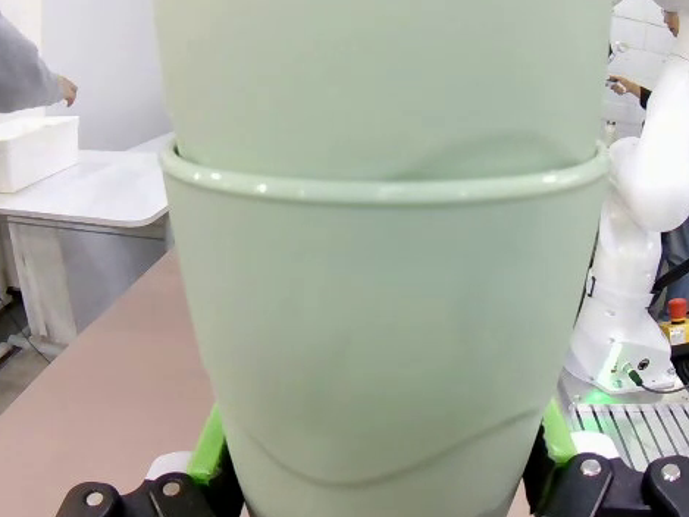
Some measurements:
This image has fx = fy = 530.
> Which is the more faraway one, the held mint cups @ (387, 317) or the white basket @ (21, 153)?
white basket
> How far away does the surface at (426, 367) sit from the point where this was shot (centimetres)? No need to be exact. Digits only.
7
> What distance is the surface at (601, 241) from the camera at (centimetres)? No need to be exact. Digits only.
79
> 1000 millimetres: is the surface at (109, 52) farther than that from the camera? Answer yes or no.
yes
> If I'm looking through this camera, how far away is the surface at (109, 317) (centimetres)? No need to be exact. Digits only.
68
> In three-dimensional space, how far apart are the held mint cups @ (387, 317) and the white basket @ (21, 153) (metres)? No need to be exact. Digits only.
1.44
